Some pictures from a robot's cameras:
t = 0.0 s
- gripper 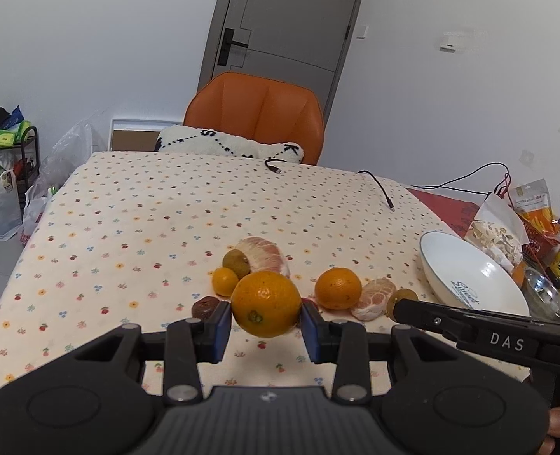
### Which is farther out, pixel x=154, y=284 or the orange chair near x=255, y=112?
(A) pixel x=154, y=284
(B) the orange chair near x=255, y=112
B

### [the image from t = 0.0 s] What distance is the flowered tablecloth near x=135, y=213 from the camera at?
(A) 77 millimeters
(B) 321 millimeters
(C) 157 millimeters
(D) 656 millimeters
B

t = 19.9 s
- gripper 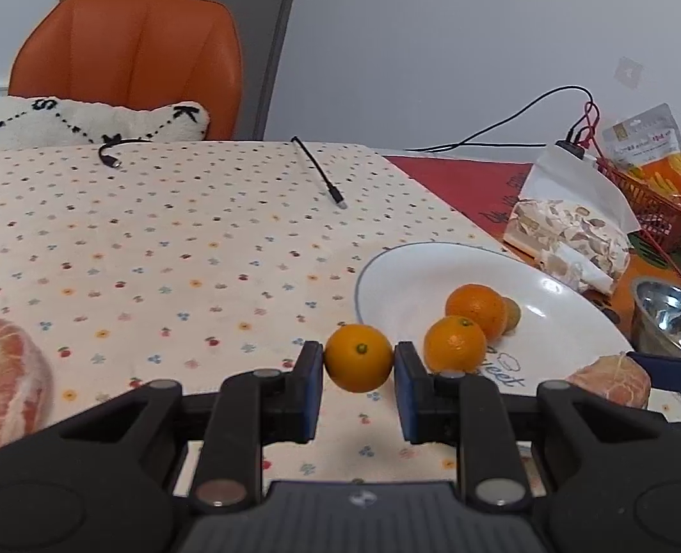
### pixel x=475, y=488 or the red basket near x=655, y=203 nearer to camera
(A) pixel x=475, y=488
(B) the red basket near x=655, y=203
A

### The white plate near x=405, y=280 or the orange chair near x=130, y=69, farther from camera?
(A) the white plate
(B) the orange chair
B

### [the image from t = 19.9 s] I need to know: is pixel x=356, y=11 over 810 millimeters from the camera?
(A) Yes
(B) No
A

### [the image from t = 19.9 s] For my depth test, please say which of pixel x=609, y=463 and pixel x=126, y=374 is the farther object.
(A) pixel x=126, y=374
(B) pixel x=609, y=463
A

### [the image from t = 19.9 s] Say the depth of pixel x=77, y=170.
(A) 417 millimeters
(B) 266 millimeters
A

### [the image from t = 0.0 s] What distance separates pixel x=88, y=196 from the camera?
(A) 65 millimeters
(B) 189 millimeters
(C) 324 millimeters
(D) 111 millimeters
C

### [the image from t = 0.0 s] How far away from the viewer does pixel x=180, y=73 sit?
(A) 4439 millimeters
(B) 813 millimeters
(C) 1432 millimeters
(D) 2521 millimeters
C

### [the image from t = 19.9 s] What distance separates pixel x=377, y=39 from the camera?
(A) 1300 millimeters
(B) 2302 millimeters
A

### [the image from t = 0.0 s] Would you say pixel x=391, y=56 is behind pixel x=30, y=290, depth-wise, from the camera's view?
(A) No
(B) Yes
B

